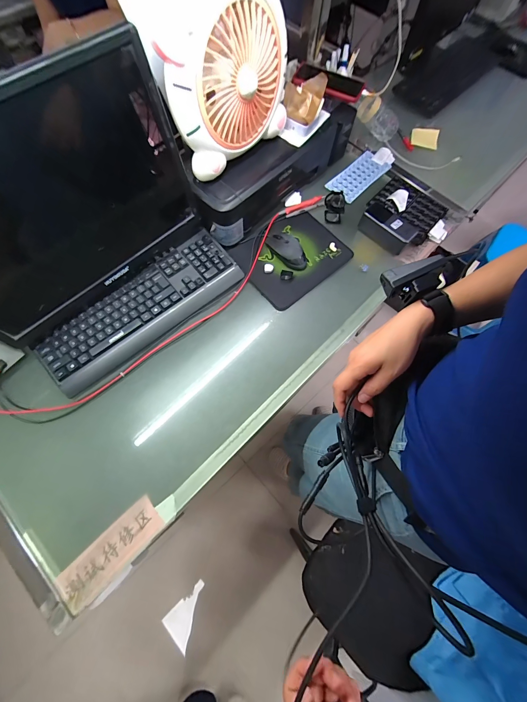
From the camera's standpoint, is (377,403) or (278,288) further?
(278,288)

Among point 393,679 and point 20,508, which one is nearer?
point 20,508

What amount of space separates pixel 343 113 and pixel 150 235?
1.989ft

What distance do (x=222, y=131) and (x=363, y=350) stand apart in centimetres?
51.1

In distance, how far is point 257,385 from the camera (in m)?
0.569

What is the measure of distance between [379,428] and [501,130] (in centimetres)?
122.8

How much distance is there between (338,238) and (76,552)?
2.746 ft

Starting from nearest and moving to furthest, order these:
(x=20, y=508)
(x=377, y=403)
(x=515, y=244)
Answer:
(x=377, y=403), (x=20, y=508), (x=515, y=244)

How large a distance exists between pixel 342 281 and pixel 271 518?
99.4 cm

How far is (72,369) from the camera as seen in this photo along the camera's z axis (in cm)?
52.9

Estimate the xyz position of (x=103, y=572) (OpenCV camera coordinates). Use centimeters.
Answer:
(-26.4, 36.5, 45.4)

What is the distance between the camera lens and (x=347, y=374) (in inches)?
13.48

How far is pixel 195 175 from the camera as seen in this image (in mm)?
543

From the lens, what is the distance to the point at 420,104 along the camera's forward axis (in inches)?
35.74

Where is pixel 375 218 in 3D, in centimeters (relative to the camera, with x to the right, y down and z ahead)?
(26.6, -31.5, 65.5)

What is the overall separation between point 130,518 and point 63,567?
0.403 feet

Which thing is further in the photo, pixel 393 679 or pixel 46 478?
pixel 393 679

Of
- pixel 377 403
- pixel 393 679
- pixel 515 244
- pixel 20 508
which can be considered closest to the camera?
pixel 377 403

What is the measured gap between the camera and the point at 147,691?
0.878 m

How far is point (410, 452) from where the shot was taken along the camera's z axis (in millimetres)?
320

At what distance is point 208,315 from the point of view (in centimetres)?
60.6

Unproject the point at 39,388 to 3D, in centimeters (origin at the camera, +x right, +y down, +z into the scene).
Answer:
(-45.7, 7.7, 56.1)

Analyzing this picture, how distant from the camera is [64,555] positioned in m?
0.468
